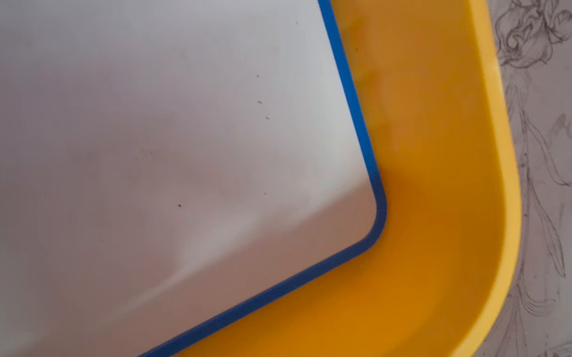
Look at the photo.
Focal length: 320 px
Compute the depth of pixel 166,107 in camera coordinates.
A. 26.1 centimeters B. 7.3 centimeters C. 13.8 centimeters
C
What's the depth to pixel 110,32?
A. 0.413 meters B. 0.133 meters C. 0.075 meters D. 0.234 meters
B
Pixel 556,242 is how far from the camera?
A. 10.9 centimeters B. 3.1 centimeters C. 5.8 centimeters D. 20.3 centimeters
D
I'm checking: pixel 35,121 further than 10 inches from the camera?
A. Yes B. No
B
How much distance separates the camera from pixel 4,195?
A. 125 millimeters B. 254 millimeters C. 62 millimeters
A
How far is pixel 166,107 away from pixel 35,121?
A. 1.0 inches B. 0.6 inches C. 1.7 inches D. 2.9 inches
C
